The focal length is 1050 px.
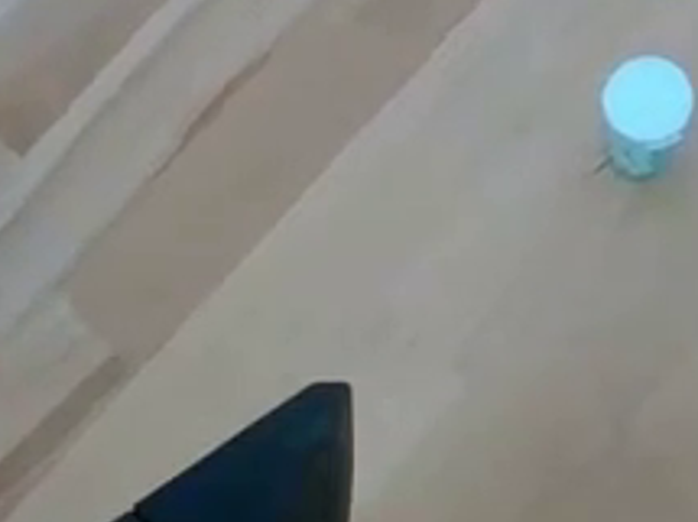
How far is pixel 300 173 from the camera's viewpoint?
0.394 metres

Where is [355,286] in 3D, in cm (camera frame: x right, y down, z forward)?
(0.3, 0.9, 38.3)

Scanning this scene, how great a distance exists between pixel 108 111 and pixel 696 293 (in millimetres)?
231

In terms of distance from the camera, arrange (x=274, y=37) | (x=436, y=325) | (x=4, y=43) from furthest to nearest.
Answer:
(x=4, y=43), (x=274, y=37), (x=436, y=325)

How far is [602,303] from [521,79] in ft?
0.285

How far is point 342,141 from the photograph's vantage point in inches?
15.44

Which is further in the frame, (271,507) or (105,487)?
(105,487)

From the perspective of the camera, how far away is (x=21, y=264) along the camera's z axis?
1.361 ft

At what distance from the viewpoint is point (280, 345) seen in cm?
38.6

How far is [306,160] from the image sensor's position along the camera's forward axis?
39.4cm

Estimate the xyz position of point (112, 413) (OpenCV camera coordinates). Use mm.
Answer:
(-87, 57, 398)

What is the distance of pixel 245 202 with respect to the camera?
1.303ft

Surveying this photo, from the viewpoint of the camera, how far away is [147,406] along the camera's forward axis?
1.295ft

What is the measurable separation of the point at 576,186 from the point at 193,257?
144mm

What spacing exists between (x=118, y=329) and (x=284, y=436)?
0.321 meters

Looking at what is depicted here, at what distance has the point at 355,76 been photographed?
1.294 ft

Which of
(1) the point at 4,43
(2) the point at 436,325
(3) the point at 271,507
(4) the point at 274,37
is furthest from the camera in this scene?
(1) the point at 4,43

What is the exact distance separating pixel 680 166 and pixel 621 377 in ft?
0.253

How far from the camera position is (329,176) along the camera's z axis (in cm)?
39.1

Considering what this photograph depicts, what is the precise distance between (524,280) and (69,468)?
0.596 feet

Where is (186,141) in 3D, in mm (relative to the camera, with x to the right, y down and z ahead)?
(-61, -46, 406)
